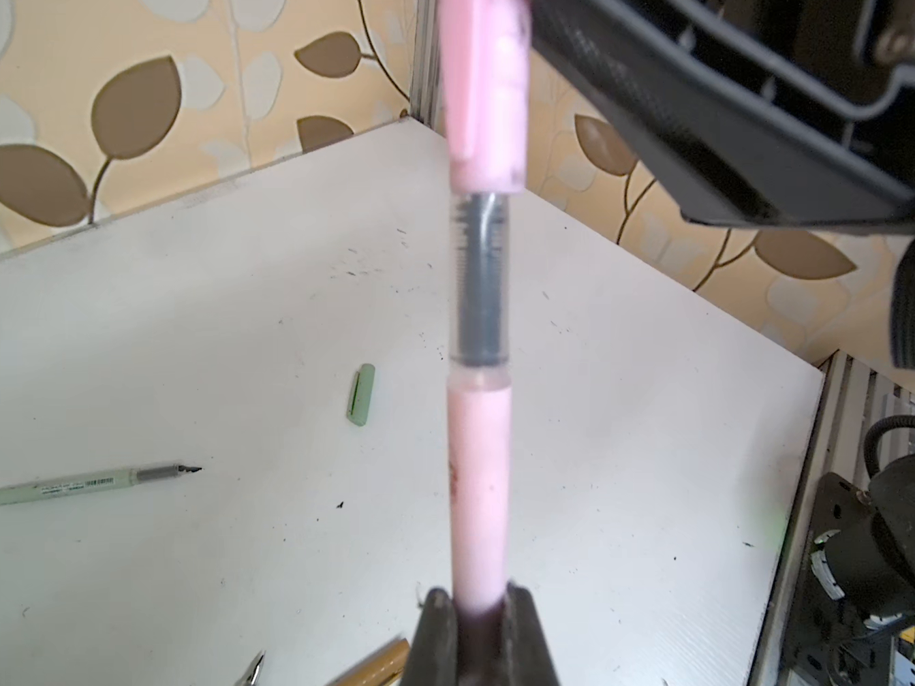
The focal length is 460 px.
The move that takes the tool tip to the pink pen at pixel (482,3), in its own frame, is zero millimetres right, one hundred one millimetres up and seventeen millimetres forward.
The forward distance from the fingertips along the gripper's pointing direction to the green pen at pixel (110,479) is one hundred eighty-eight millimetres.
I need to move sideways to line up with the green pen at pixel (110,479), and the move is two hundred sixty-two millimetres left.
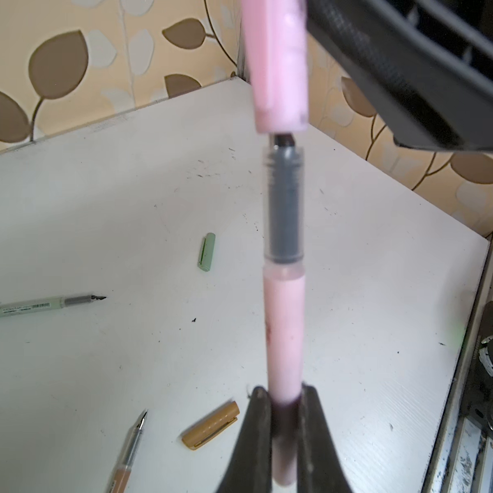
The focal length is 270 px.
The move that takes the tool tip to the brown pen at pixel (125,464), in its own frame, is one hundred forty-four millimetres left, one hundred eighty-eight millimetres down and seventy-five millimetres forward.
The forward distance from the fingertips along the gripper's pointing direction to the green pen at pixel (48,303) is one hundred eighty-six millimetres.
I need to move sideways to line up with the green pen at pixel (48,303), and the move is two hundred sixty-seven millimetres left.
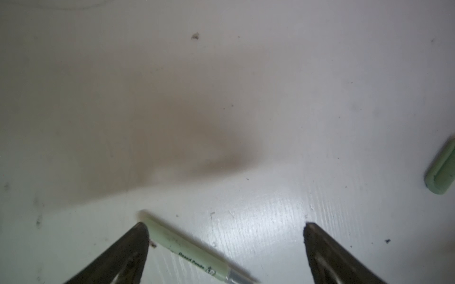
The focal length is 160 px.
The move that takes the tool tip to the slim pale green pen at pixel (214,265), in its own frame, is eleven millimetres left, sixty-five millimetres down and fifteen millimetres forward.
